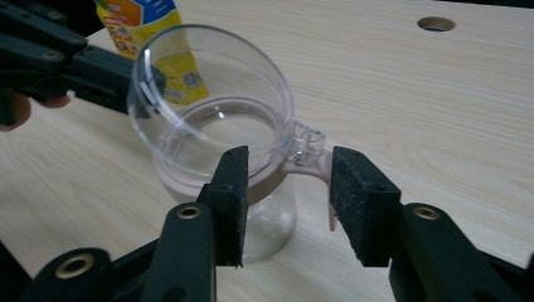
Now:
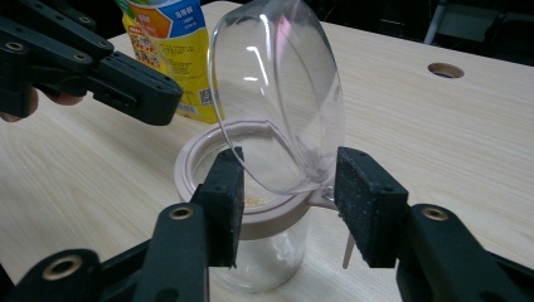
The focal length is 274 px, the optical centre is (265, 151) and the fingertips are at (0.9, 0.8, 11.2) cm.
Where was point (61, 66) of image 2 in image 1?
[31, 66]
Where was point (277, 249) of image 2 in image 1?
[269, 219]
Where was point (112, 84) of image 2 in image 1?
[90, 80]
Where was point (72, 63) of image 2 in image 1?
[42, 62]
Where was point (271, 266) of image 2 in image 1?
[264, 235]
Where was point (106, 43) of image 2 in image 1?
[79, 37]
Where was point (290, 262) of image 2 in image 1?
[282, 230]
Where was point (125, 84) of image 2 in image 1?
[103, 79]
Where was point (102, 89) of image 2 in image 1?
[80, 87]
